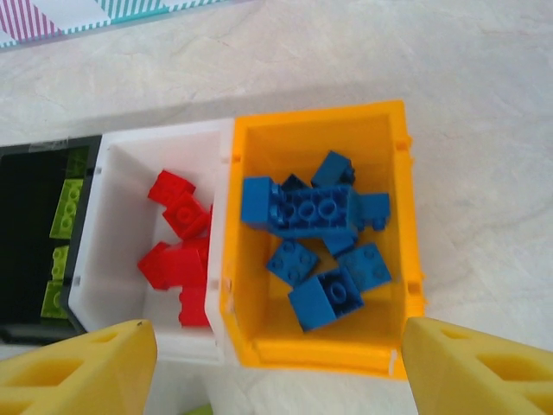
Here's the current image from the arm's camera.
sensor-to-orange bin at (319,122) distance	9.4 in
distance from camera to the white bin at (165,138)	10.7 in
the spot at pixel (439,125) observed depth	11.5 in
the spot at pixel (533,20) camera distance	11.6 in
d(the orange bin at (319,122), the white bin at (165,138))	4.9 in
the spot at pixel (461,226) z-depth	10.4 in
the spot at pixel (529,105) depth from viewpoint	10.9 in
